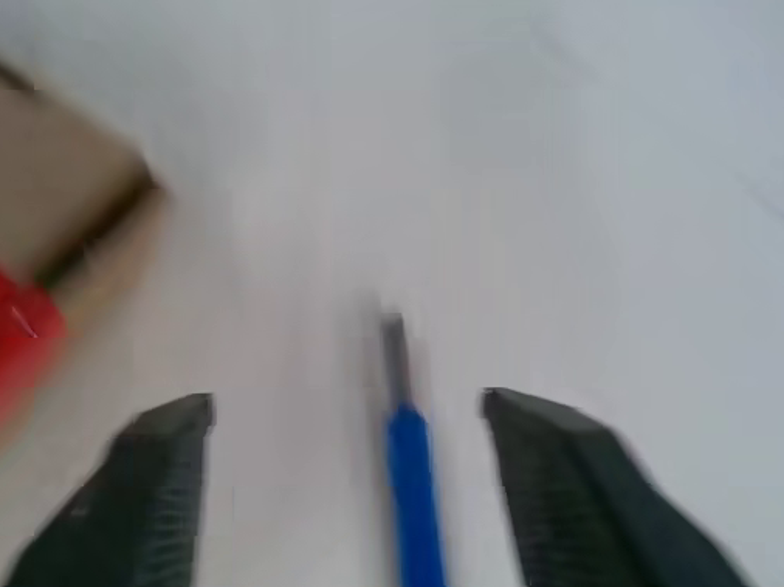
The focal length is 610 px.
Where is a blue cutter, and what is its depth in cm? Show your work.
Position in the image: (417, 525)
Edge pixels: (396, 526), (438, 521)
Apparent span = √((438 − 396)² + (526 − 521)²) = 42 px
Actual span ≈ 1.1 cm
Distance = focal length × actual span / apparent span = 610 × 1.1 / 42 = 16.0 cm
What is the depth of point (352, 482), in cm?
16.4
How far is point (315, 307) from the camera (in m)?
0.19
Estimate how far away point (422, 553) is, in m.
0.16
